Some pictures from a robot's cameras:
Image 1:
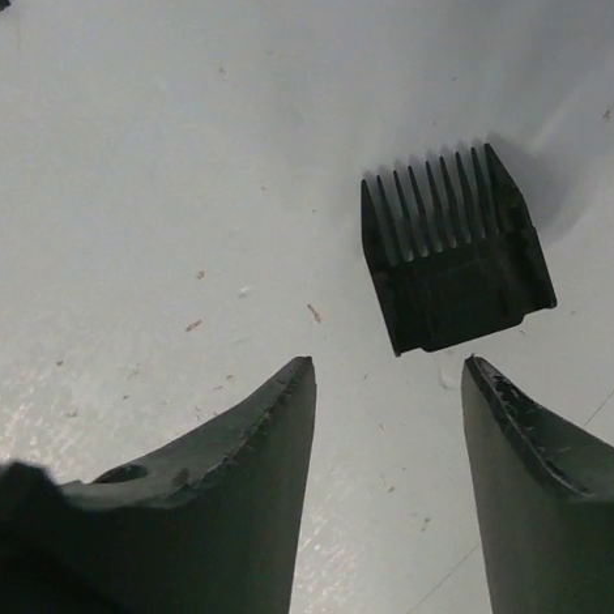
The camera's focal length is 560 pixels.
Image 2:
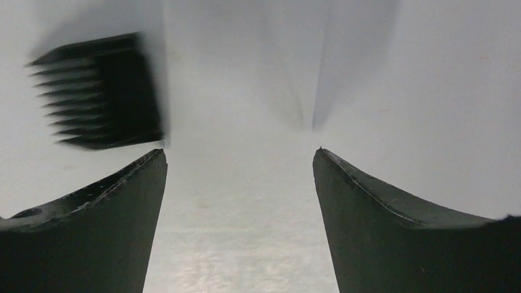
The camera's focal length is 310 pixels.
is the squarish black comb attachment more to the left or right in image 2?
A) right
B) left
B
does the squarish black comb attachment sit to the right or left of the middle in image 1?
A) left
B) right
B
